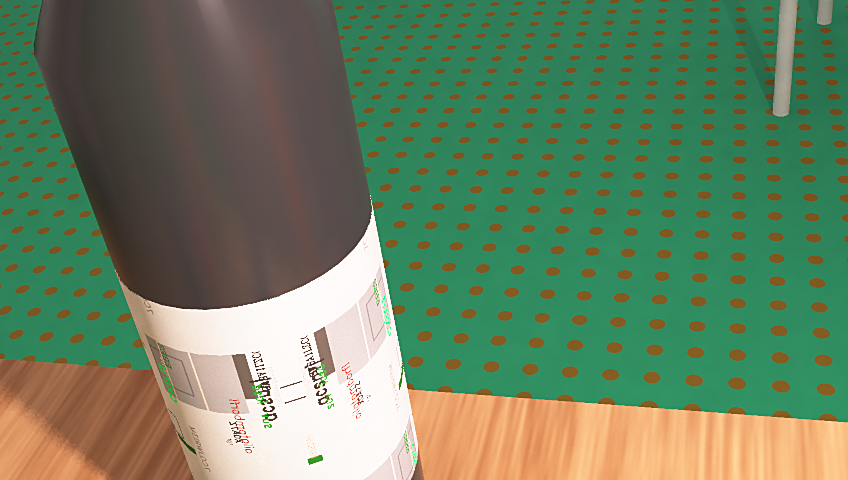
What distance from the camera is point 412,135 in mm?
2019

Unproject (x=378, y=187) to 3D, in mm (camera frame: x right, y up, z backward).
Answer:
(-80, 93, -1887)

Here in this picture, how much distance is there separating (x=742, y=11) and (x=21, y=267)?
4.996ft

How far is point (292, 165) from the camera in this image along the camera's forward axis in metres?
0.308

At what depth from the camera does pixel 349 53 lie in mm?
2344

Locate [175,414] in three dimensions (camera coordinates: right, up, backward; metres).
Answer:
(-0.086, -0.061, -0.372)

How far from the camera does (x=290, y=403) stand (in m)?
0.351

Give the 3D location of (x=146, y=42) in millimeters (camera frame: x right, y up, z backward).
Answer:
(-72, 51, -279)

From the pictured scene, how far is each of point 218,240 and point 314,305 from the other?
4.1 cm

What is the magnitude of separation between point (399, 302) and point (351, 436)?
1.248m

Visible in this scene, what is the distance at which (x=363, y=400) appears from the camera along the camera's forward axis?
368 millimetres

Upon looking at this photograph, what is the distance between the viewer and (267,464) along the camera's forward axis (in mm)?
365

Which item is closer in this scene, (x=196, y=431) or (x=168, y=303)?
(x=168, y=303)

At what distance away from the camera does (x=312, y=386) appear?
350mm

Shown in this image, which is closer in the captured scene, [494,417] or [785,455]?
[785,455]

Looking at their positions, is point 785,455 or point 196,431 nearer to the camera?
point 196,431

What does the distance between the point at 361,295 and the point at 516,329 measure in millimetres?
1197

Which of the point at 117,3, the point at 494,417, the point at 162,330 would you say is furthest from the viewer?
the point at 494,417

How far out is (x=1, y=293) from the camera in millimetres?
1775

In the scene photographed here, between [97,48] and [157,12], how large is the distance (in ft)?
0.064

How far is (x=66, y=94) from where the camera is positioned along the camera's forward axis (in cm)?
29.4

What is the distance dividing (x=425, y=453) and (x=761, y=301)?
1.142m

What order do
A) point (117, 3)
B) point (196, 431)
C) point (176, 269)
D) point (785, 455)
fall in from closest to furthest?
point (117, 3) < point (176, 269) < point (196, 431) < point (785, 455)
